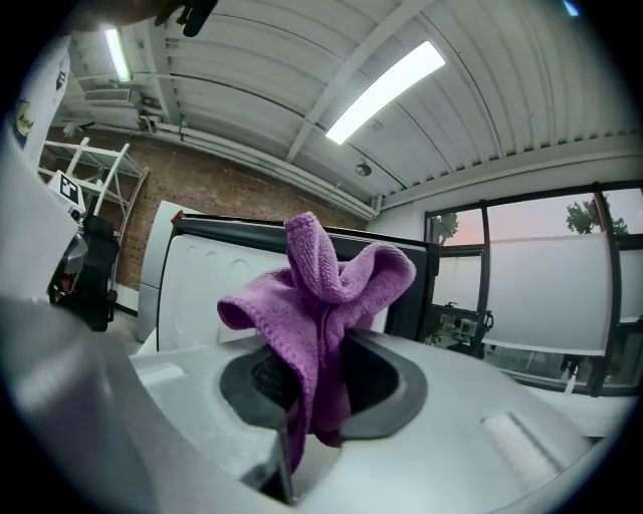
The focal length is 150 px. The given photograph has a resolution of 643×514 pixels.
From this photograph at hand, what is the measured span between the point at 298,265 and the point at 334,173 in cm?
241.2

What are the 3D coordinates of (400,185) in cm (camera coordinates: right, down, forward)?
(112.7, -102.4, 202.0)

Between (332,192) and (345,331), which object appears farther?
(332,192)

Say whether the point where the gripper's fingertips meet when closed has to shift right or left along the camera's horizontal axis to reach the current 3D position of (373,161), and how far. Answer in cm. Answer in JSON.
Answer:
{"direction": "right", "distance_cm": 62.4}

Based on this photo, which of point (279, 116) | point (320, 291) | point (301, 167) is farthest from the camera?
point (301, 167)

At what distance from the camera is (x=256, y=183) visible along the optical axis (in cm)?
190.0

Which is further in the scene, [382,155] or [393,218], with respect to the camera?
[393,218]

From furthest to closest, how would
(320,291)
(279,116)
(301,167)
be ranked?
(301,167), (279,116), (320,291)

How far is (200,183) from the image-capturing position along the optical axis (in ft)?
5.015

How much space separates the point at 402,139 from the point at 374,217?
1.353m

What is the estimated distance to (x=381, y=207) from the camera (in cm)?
245.1

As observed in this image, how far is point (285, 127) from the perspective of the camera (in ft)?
4.796

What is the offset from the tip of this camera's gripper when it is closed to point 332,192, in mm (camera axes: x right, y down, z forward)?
(108, -951, 2016)

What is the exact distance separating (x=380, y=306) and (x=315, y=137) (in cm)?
204.5

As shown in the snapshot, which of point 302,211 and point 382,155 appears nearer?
point 382,155

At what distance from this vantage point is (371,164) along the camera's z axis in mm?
1785

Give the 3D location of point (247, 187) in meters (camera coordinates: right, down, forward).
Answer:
(-1.061, -0.907, 1.840)

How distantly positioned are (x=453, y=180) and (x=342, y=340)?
7.472ft

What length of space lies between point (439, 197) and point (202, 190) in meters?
3.112

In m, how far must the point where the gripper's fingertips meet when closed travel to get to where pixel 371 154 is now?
2.056

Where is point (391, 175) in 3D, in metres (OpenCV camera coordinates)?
(0.928, -1.100, 1.886)

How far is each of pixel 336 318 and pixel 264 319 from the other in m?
0.041

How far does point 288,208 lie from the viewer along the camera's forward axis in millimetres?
2125

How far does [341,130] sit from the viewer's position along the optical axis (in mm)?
1071

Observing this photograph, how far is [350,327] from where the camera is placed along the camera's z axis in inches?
3.59

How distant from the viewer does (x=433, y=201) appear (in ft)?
5.785

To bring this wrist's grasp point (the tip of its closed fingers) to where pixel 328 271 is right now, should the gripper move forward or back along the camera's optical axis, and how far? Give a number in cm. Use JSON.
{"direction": "back", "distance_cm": 2.3}
